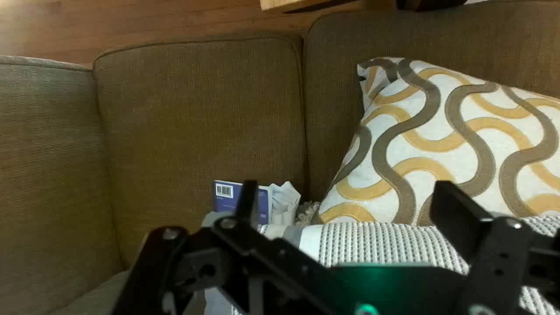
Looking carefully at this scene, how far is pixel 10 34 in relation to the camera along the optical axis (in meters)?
1.53

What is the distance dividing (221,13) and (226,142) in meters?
0.71

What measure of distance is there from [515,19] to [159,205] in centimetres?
86.4

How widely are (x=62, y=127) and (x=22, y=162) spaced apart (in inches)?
4.68

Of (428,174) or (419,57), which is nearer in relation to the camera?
(428,174)

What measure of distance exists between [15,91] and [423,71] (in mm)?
828

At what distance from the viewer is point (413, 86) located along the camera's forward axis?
1.664ft

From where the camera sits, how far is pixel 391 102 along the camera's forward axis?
0.51m

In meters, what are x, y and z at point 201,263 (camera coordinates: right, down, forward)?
(-0.028, 0.035, 0.108)

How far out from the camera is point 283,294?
91mm

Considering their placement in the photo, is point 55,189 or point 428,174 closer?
point 428,174

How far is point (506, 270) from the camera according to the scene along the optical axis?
8.5 centimetres

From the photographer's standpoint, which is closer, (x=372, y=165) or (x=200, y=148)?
(x=372, y=165)

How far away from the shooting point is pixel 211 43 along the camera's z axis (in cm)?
74.2

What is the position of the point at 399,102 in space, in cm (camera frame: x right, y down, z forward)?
(18.1, -8.8, 49.9)

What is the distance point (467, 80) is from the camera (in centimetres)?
49.6

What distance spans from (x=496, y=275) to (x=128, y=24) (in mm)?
1547

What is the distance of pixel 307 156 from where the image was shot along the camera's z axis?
2.433 feet

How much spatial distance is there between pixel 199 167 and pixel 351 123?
0.38 m

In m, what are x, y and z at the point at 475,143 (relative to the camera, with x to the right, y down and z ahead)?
(0.259, -0.021, 0.432)

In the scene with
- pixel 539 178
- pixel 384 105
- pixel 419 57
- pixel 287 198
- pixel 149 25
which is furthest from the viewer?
pixel 149 25

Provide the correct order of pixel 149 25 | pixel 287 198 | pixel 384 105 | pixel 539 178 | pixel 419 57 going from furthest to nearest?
pixel 149 25 > pixel 287 198 > pixel 419 57 > pixel 384 105 > pixel 539 178

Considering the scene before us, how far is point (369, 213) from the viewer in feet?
1.34
